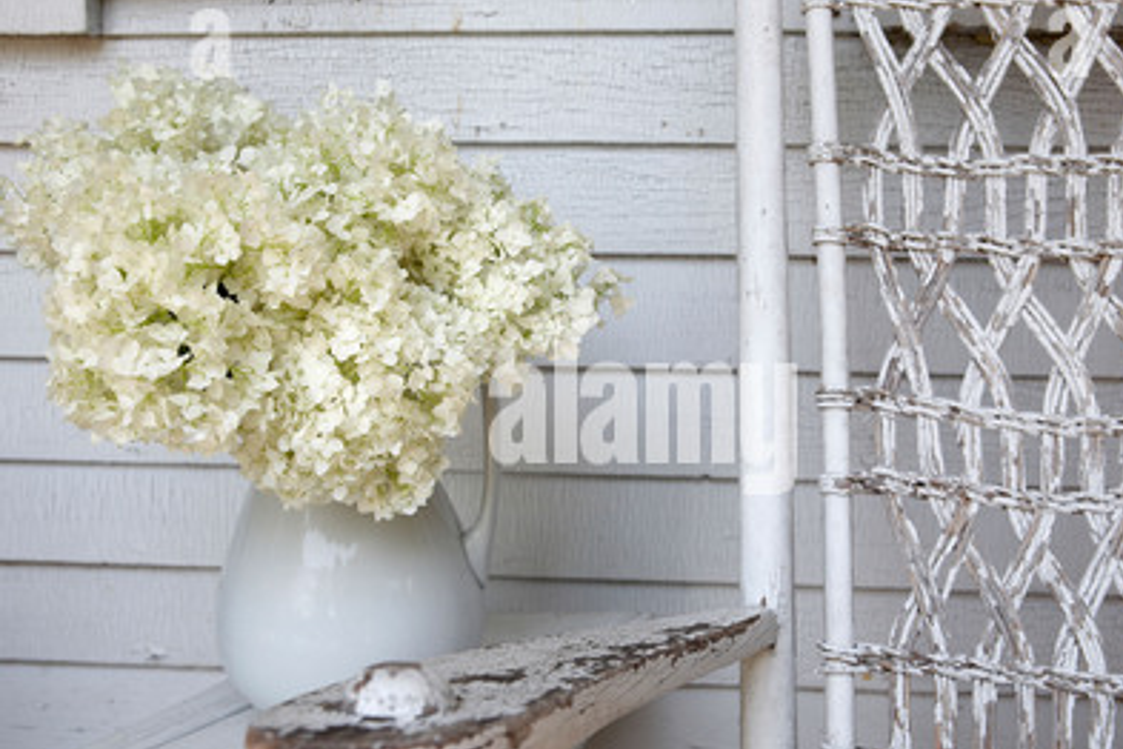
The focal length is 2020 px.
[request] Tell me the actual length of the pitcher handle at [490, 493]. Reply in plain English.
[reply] My estimate is 0.4 ft.
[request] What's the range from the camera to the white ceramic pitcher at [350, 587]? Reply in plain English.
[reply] The white ceramic pitcher at [350, 587] sits about 4.1 ft away.
